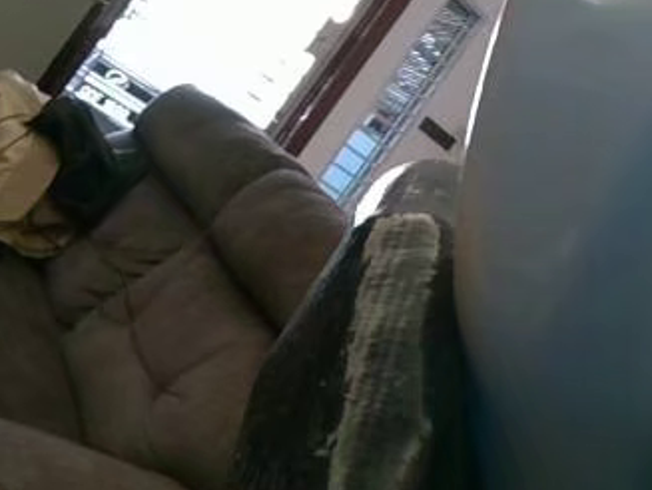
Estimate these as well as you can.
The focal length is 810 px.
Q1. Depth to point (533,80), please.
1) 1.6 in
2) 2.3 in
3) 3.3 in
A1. 2

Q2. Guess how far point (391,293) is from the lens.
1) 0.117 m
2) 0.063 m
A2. 2

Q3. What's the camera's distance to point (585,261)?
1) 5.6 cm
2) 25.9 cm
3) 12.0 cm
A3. 1

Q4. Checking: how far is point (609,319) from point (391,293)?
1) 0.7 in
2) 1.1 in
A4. 1

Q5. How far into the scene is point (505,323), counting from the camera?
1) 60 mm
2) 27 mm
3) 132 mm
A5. 1

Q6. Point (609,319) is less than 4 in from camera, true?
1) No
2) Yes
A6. 2

